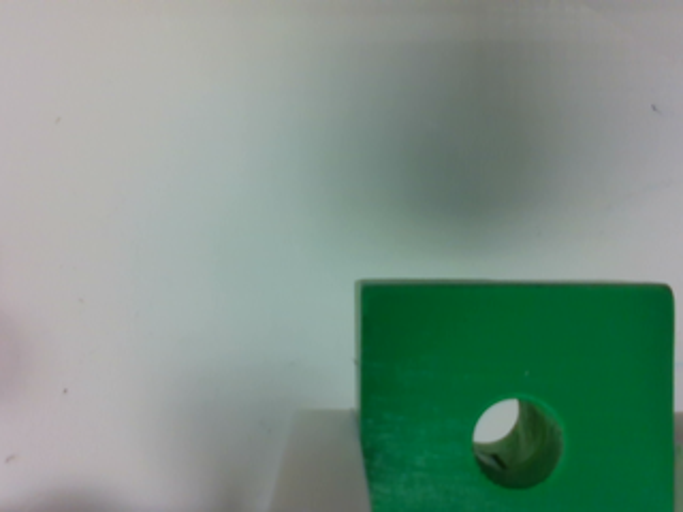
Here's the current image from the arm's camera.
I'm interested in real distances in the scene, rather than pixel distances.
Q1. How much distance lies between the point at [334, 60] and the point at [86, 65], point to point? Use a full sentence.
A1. Taking depth into account, the point at [334, 60] and the point at [86, 65] are 8.4 centimeters apart.

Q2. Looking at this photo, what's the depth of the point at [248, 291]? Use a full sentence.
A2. The camera sees the point at [248, 291] at a depth of 22.6 centimeters.

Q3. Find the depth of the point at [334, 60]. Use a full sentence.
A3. In camera coordinates, the point at [334, 60] has a depth of 22.7 centimeters.

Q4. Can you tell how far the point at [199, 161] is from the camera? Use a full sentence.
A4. In this image, the depth of the point at [199, 161] is roughly 22.5 centimeters.

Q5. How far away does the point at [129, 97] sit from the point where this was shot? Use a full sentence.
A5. The range from the camera to the point at [129, 97] is 22.4 centimeters.

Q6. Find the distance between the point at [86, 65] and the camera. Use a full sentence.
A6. The range from the camera to the point at [86, 65] is 22.4 centimeters.

